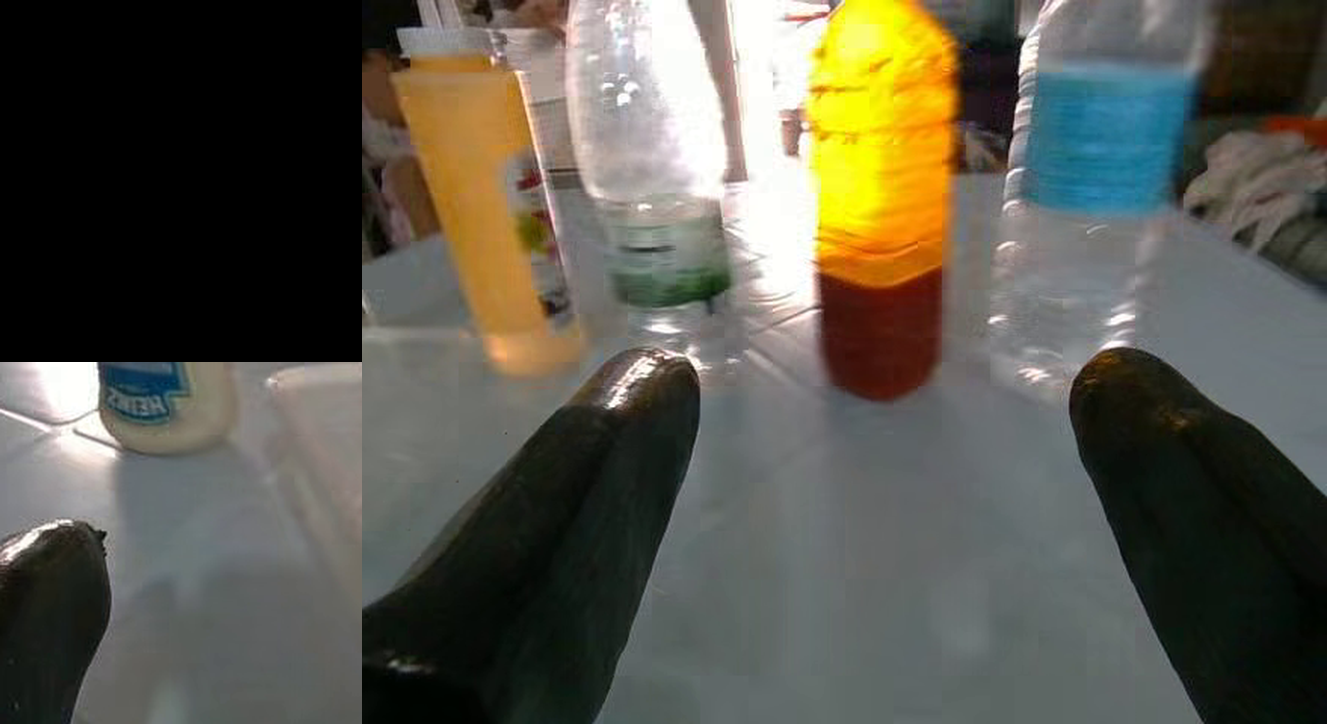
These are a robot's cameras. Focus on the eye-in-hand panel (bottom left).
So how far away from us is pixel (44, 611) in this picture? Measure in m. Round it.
0.08 m
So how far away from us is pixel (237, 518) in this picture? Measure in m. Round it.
0.26 m
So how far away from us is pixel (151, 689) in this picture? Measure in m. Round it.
0.19 m
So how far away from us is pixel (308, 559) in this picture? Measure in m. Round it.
0.23 m
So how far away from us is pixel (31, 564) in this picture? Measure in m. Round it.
0.08 m
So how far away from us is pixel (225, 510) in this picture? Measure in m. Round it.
0.27 m
